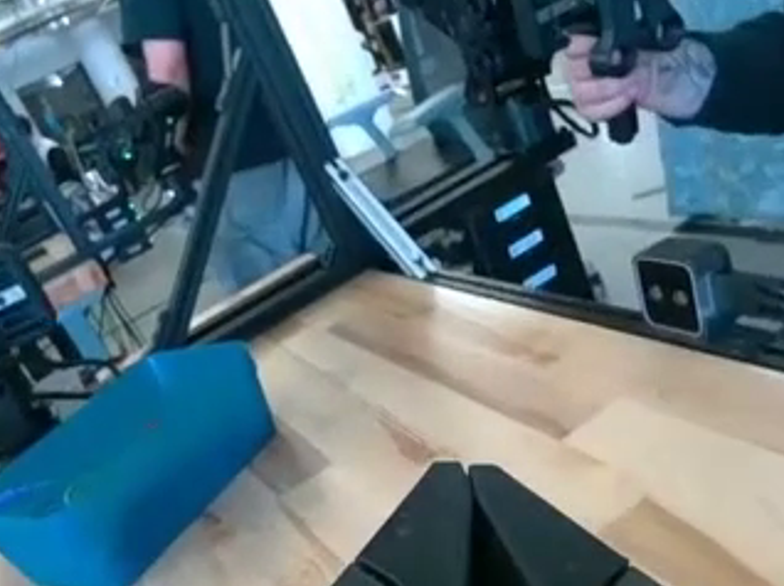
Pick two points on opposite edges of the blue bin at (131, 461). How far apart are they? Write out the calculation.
Real span ~ 19.5 cm
Edges: (16, 565), (256, 376)
Apparent span = sqrt((256 - 16)**2 + (565 - 376)**2) = 305 px
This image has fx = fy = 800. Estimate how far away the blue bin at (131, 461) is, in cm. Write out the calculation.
Distance from the camera = focal length * real span / apparent span = 800 * 19.5 / 305 = 51.1 cm
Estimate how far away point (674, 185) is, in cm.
260.4
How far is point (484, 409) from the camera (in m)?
0.484
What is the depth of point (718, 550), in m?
0.318
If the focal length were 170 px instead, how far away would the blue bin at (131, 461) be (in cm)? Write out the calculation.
Distance from the camera = focal length * real span / apparent span = 170 * 19.5 / 305 = 10.9 cm
